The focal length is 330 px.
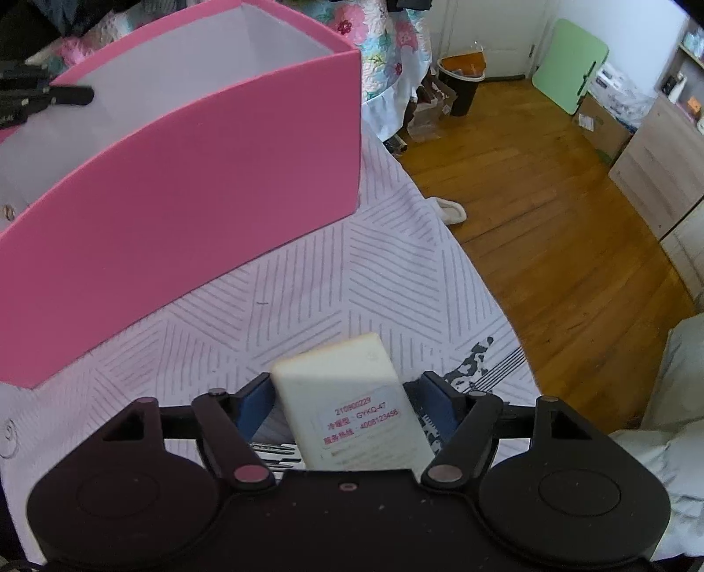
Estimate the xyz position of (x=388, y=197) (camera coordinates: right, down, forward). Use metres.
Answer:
(0.025, -0.070, 0.207)

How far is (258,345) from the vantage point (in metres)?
0.175

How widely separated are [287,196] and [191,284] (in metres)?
0.075

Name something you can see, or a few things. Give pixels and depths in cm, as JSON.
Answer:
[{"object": "striped sheet", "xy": [352, 273], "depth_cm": 19.0}, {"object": "cream remote", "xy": [347, 405], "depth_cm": 12.3}, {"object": "pink box", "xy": [185, 176], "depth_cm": 11.1}]

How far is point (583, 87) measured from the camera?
1.231 meters

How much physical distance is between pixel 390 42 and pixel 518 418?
1.072 meters

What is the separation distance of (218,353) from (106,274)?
3.00 inches

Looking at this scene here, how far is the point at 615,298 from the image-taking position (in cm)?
96.0

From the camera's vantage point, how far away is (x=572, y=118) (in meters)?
1.408

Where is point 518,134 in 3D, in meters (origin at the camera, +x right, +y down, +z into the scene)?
(0.828, -0.834, 1.302)

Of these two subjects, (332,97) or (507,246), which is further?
(507,246)

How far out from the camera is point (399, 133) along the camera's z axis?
124.0 cm

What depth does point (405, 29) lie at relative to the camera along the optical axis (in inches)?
29.04

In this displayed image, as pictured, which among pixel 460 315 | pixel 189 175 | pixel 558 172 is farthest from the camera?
pixel 558 172

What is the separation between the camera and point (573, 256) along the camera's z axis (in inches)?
40.60

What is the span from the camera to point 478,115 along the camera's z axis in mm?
1346

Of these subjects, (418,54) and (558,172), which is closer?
(418,54)

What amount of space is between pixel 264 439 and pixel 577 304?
1.169 m
